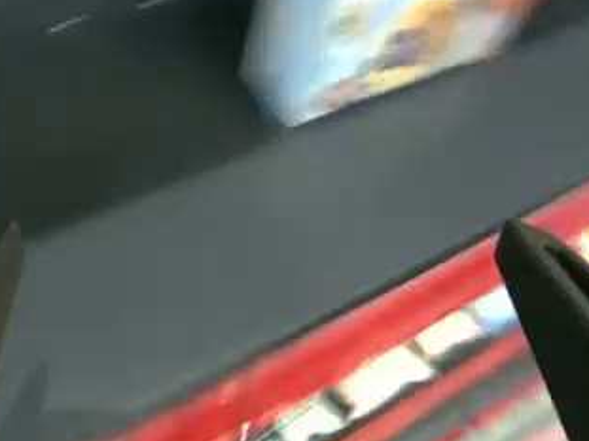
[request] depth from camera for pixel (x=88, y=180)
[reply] 38.8 centimeters or so.
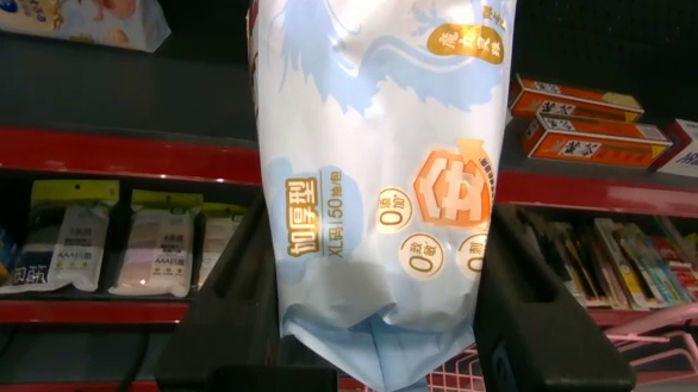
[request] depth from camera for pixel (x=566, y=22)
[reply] 64.8 centimeters or so.
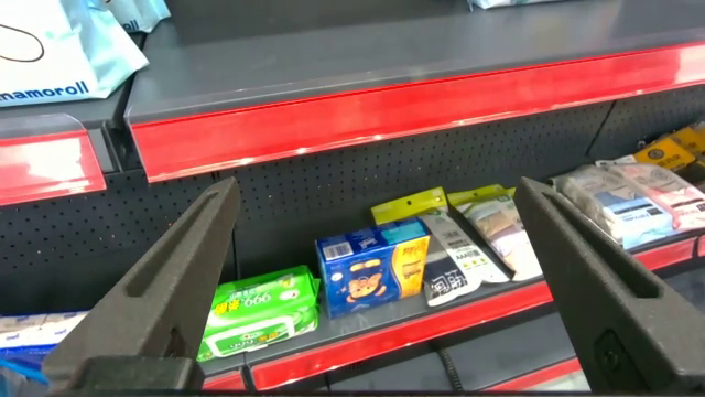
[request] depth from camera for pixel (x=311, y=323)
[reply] 54.4 centimeters or so.
